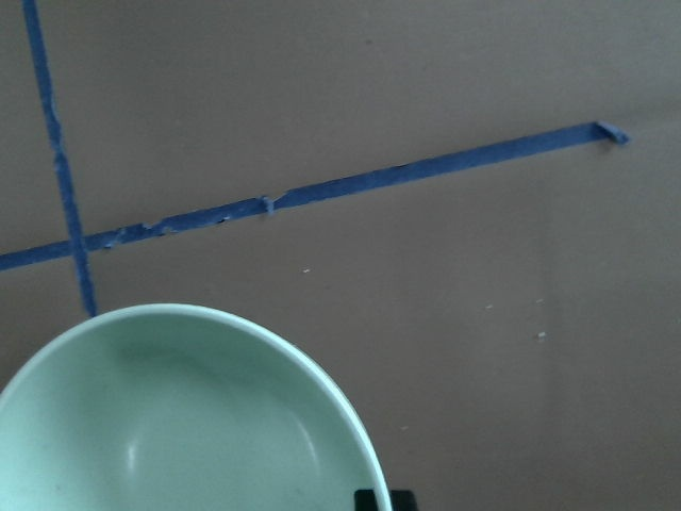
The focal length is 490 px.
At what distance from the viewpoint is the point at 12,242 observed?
0.317m

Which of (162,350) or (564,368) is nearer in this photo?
(162,350)

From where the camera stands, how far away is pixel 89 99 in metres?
0.305

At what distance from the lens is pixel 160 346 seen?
189 mm

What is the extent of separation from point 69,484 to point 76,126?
21.7 centimetres

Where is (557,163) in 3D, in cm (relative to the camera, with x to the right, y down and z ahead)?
(11.3, -4.7, 25.8)

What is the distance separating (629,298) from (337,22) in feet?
0.708

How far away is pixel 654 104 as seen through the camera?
249 mm

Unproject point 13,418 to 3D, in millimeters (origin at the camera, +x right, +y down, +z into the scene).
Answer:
(-117, 59, 174)

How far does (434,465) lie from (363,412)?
0.048 metres

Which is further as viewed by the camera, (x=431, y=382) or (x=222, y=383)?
(x=431, y=382)

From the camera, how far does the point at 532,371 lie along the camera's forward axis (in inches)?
10.33

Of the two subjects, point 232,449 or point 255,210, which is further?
point 255,210

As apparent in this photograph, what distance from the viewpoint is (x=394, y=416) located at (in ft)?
0.907

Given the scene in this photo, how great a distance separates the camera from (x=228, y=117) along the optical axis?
0.289 m

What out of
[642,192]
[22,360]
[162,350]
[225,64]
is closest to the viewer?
[162,350]

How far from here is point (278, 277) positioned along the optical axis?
0.286 meters

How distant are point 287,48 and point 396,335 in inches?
6.89

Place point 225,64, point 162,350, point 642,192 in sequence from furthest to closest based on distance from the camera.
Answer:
point 225,64 > point 642,192 > point 162,350

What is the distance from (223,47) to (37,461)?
23.0 centimetres

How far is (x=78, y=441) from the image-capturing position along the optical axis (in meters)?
0.185

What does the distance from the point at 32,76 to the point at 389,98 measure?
0.229 meters

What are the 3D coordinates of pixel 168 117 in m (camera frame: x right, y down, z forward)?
(-0.104, -0.082, 0.296)
